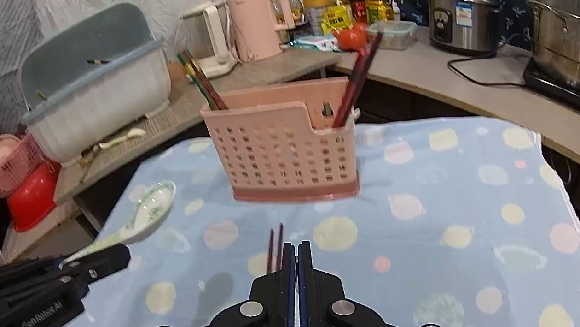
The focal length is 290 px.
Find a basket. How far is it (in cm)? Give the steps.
Location: (278, 145)
Opposite edges: (217, 152), (353, 135)
Size in pixels = √((353 − 217)² + (152 − 135)²) = 137 px
True size ≈ 18.0 cm
Depth = focal length × true size ÷ size in pixels = 290 × 18.0 ÷ 137 = 38.1 cm
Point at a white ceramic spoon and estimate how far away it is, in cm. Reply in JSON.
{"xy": [153, 207], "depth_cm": 21.4}
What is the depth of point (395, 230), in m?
0.324
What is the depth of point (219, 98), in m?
0.376
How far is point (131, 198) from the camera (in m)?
0.474
